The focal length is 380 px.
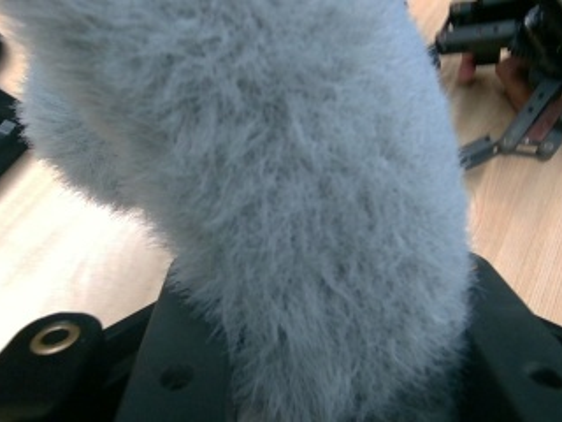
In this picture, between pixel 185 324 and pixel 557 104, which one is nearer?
pixel 185 324

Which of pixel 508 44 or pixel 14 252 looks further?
pixel 508 44

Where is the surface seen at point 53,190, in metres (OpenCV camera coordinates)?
(-0.133, -0.012, 0.223)

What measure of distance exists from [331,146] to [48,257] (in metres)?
0.21

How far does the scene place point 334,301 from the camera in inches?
2.29

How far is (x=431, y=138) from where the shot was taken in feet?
0.20

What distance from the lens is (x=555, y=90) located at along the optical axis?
0.776 feet

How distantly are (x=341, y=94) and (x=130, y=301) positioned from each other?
18.8 centimetres

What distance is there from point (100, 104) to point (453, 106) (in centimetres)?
32.3

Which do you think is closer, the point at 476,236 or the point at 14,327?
the point at 14,327

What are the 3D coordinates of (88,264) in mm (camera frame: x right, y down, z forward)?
(-106, 30, 210)

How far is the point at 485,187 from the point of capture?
29.1 centimetres

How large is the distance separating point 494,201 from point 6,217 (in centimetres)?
32.4

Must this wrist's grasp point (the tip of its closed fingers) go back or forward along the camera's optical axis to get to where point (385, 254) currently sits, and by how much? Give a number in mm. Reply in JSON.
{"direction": "back", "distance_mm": 54}

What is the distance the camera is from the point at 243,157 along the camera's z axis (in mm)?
56

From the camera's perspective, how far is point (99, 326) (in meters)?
0.07

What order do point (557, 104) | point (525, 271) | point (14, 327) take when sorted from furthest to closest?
1. point (525, 271)
2. point (557, 104)
3. point (14, 327)

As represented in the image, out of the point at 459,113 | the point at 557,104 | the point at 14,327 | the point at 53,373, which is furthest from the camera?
the point at 459,113

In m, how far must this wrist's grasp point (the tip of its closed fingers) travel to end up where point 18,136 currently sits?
0.20

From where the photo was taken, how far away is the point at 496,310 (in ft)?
0.21

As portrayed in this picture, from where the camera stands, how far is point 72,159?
86 millimetres

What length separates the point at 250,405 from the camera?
0.202ft

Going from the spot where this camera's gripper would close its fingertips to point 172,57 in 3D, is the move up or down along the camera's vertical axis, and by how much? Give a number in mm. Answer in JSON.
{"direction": "up", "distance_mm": 23}

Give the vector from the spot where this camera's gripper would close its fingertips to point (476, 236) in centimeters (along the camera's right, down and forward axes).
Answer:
(13.0, 1.6, 15.9)

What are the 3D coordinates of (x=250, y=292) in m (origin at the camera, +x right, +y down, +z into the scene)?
(-0.005, 0.013, 0.060)

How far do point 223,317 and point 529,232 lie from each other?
0.29 m

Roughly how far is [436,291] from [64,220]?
0.708 ft
